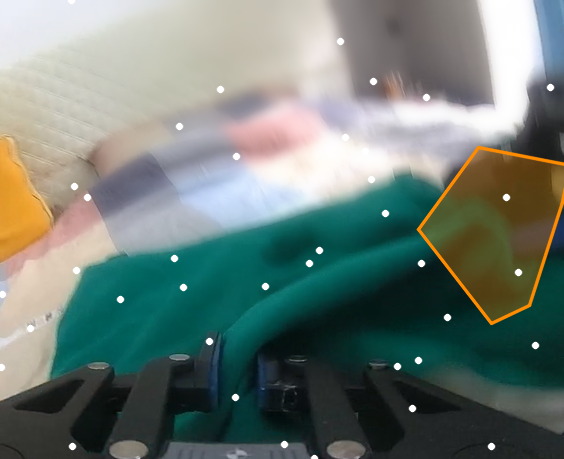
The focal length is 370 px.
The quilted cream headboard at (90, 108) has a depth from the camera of 95.9cm.
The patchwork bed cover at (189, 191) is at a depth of 74.9cm.
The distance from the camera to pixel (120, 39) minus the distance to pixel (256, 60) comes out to -20.8cm.
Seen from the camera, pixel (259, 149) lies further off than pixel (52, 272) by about 28.6cm.
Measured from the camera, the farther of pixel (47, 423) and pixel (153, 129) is pixel (153, 129).
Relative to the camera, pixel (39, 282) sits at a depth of 54.1cm.
